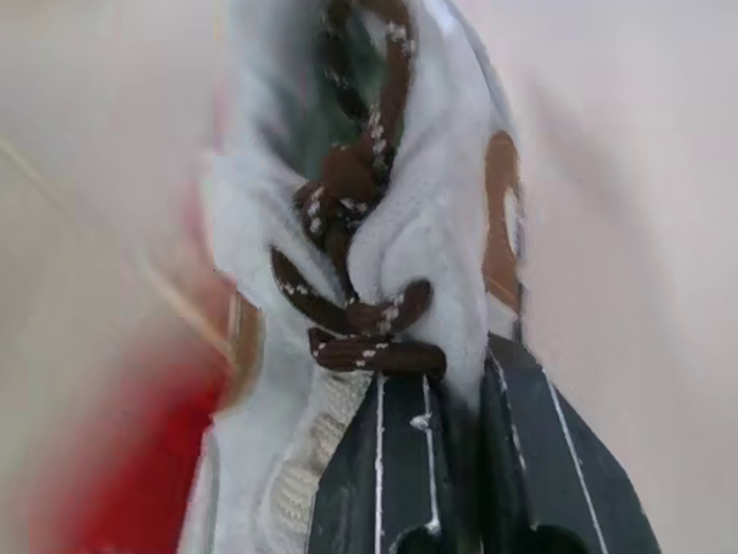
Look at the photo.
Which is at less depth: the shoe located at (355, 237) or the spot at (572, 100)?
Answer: The shoe located at (355, 237)
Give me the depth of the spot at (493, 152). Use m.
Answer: 0.092m
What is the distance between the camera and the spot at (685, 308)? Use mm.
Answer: 174mm
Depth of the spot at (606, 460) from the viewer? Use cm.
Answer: 6.4cm
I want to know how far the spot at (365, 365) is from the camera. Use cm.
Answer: 7.7cm
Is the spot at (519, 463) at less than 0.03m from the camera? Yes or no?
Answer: No
